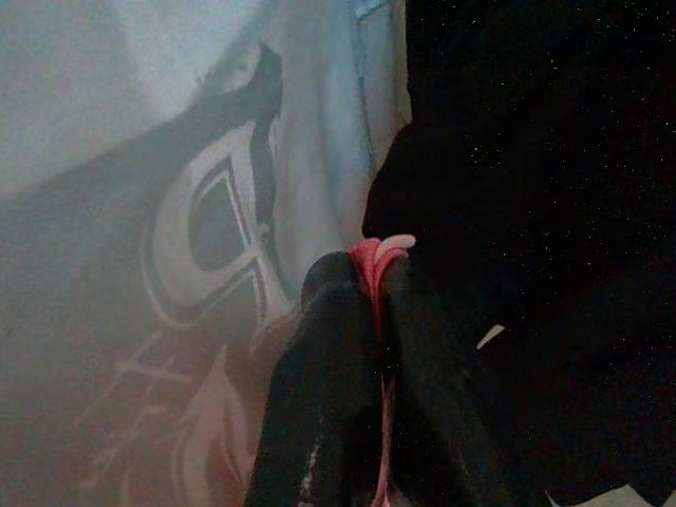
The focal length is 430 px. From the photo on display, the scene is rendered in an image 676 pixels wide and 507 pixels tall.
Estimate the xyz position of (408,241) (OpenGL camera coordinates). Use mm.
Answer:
(15, 3, -92)

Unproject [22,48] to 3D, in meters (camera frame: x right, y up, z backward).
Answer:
(-0.067, 0.044, -0.091)

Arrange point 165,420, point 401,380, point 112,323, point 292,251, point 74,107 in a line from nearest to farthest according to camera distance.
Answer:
point 401,380 → point 74,107 → point 112,323 → point 165,420 → point 292,251

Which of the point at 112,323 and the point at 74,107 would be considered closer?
the point at 74,107

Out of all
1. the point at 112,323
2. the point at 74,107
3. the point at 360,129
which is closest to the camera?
the point at 74,107

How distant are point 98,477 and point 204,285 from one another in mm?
70

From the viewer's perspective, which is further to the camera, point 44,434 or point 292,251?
point 292,251

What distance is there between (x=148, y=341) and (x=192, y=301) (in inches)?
0.92

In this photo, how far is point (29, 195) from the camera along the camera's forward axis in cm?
9.8

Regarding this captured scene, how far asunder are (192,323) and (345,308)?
0.111 m

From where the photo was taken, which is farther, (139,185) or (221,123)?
(221,123)

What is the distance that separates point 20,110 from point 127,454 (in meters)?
0.110

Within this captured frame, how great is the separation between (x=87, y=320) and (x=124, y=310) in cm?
1.3

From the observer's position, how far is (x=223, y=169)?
16.7 centimetres

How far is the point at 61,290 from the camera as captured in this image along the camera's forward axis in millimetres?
111

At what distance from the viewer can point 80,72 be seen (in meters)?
0.104

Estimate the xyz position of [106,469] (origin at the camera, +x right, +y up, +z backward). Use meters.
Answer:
(-0.074, -0.067, -0.135)

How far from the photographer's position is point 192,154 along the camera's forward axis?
149mm

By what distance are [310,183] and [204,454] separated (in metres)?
0.150

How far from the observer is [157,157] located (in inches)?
5.25

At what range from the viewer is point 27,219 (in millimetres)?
99

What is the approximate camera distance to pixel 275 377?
6.4 cm

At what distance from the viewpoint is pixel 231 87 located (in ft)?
0.536
